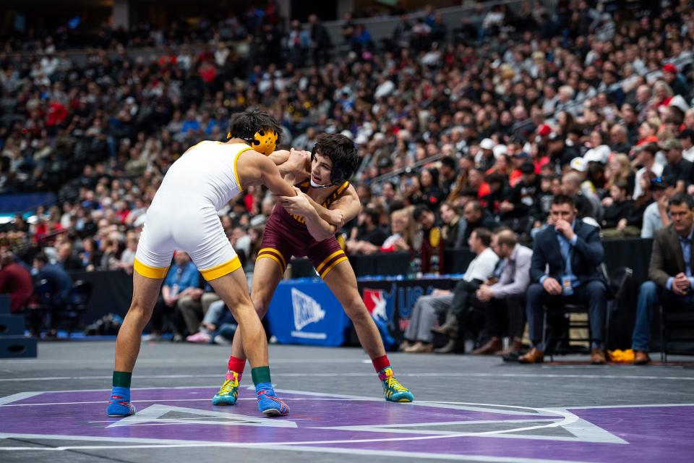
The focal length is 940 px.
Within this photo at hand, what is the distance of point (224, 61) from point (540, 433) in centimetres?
2867

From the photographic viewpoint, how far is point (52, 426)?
4574 mm

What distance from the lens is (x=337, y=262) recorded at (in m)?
5.96

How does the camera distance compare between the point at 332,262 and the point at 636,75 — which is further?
the point at 636,75

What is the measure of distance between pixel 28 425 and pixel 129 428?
552 mm

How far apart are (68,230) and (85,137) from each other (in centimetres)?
689

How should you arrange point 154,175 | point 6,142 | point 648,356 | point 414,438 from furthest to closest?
point 6,142 → point 154,175 → point 648,356 → point 414,438

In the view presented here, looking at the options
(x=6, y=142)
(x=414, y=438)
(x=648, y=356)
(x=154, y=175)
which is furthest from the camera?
(x=6, y=142)

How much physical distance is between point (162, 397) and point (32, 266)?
17560mm

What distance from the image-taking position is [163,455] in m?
3.64

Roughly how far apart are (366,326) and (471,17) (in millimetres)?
22048

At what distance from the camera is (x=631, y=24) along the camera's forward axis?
20.1 m

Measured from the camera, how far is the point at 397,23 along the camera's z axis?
97.6 ft

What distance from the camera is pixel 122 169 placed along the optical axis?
27.5m

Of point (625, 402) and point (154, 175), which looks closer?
point (625, 402)

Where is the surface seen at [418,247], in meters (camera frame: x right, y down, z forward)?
(0.98, 0.21, 12.80)

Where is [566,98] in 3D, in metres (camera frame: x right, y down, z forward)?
(3.91, -2.37, 16.72)

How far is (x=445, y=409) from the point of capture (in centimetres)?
531

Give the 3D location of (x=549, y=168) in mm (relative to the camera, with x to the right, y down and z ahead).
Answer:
(2765, -863, 12805)

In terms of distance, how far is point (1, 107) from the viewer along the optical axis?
3262 centimetres

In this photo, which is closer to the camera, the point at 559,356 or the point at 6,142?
the point at 559,356

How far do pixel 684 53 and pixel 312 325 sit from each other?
331 inches

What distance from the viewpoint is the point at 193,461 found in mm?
3520
